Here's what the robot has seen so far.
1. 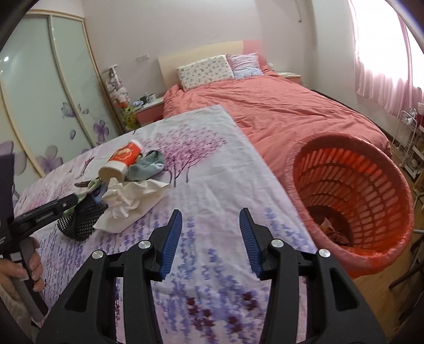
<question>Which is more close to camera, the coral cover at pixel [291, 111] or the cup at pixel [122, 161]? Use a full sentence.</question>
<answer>The nearer to the camera, of the coral cover at pixel [291, 111] and the cup at pixel [122, 161], is the cup.</answer>
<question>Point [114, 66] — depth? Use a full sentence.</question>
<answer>The depth of point [114, 66] is 60.0 in.</answer>
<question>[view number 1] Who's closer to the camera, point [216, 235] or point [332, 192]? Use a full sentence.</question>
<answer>Of point [332, 192] and point [216, 235], the one nearer the lens is point [216, 235].</answer>
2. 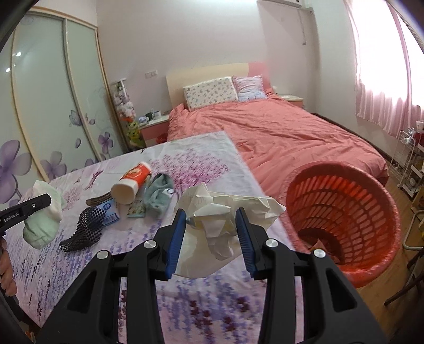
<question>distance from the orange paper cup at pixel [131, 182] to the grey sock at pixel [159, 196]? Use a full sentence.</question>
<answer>The vector from the orange paper cup at pixel [131, 182] to the grey sock at pixel [159, 196] has a length of 2.1 in.</answer>
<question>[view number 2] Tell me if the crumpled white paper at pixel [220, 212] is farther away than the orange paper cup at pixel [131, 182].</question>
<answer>No.</answer>
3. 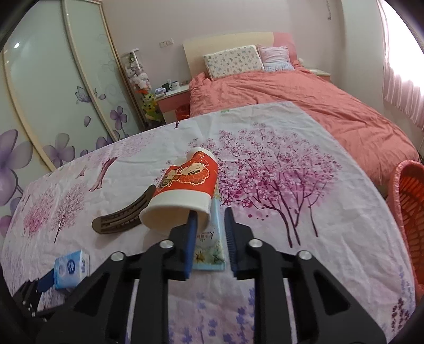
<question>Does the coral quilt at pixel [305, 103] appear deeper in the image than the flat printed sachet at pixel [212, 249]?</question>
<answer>Yes.</answer>
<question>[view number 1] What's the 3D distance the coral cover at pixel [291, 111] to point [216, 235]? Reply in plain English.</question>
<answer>Straight-line distance, the coral cover at pixel [291, 111] to point [216, 235]: 40.1 in.</answer>
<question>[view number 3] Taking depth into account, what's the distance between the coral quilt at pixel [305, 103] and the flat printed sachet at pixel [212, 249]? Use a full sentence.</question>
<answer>Going straight from the coral quilt at pixel [305, 103] to the flat printed sachet at pixel [212, 249] covers 43.0 in.</answer>
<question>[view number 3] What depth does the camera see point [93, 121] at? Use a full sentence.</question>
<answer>The distance from the camera to point [93, 121] is 45.5 in.</answer>
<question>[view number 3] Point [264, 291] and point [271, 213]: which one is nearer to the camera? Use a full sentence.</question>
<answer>The nearer to the camera, of point [264, 291] and point [271, 213], is point [264, 291].</answer>
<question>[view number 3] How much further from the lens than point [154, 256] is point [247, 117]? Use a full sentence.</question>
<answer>Subtracting the depth of point [154, 256] from that of point [247, 117] gives 9.0 in.</answer>
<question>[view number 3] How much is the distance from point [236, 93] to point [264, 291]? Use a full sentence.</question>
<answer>The segment joining point [236, 93] and point [264, 291] has a length of 50.3 in.</answer>
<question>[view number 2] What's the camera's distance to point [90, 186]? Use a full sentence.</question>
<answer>The photo places point [90, 186] at a depth of 14.5 in.</answer>
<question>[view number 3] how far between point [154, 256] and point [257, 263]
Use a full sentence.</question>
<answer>The actual distance between point [154, 256] and point [257, 263] is close to 1.9 in.</answer>
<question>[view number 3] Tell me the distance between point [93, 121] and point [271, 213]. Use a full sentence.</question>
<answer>Point [271, 213] lies at a distance from point [93, 121] of about 62.9 in.</answer>
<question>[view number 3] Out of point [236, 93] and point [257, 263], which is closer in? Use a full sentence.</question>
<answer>Between point [257, 263] and point [236, 93], the nearer to the camera turns out to be point [257, 263].</answer>
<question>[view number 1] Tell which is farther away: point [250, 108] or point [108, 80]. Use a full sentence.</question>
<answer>Comparing how far point [250, 108] and point [108, 80] are from the camera, the farther is point [108, 80].</answer>
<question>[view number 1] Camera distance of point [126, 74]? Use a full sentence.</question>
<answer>Point [126, 74] lies at roughly 67.5 in from the camera.</answer>
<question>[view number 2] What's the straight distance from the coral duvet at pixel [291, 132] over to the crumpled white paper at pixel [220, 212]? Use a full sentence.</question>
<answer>The 3D distance between the coral duvet at pixel [291, 132] and the crumpled white paper at pixel [220, 212] comes to 44.2 in.</answer>
